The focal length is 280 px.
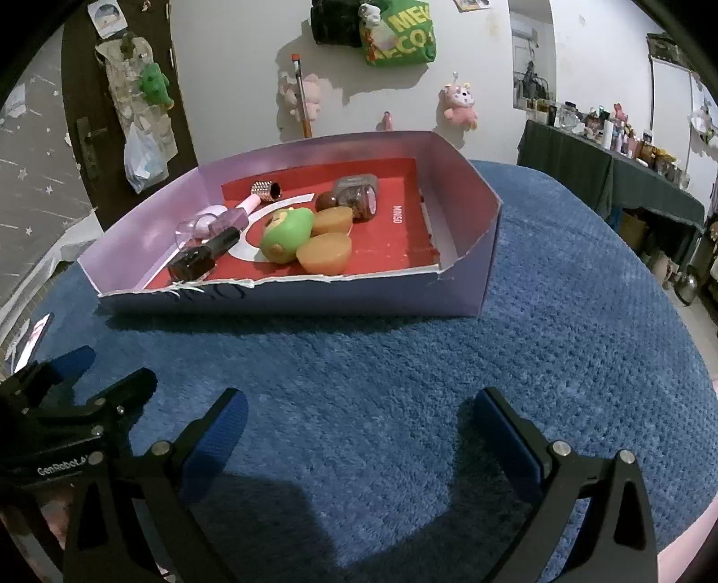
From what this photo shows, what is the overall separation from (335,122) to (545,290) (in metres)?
1.359

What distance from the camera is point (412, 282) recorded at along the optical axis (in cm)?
12.3

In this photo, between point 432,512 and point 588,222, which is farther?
point 588,222

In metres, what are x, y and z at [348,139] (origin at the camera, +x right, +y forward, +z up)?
(-0.014, 0.268, 0.196)

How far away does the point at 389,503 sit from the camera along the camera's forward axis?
86 mm

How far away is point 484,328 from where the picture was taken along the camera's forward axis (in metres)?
0.140

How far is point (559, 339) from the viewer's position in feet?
0.415

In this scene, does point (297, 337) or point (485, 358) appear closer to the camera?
point (485, 358)

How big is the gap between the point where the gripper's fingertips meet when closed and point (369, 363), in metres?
0.012

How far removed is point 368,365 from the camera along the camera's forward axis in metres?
0.133

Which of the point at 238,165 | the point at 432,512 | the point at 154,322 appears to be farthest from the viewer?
the point at 238,165

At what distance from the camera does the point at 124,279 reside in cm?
20.1

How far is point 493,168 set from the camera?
13.99 inches

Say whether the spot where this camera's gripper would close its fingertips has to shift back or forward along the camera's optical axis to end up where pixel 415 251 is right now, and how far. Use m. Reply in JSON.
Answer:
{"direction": "forward", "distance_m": 0.060}

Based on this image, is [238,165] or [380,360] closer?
[380,360]

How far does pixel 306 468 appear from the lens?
98 mm

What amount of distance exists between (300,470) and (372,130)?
1.437m

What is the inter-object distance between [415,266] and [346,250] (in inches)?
1.81

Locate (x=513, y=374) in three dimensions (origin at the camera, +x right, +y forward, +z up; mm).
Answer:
(75, 118, -31)

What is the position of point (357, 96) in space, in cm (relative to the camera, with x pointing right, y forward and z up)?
(-1.2, 102.7, 103.4)

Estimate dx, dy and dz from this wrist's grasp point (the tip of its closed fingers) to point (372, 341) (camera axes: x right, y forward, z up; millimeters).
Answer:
(5, 14, 21)

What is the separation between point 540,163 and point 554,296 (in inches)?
54.17

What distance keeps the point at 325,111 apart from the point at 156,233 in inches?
48.12

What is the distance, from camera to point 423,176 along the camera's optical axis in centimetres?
28.3

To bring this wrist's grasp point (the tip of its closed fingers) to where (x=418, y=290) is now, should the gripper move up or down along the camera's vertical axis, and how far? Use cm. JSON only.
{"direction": "up", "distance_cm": 4.6}

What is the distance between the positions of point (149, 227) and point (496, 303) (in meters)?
0.340

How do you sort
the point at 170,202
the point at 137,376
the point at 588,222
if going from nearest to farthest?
the point at 137,376 < the point at 588,222 < the point at 170,202
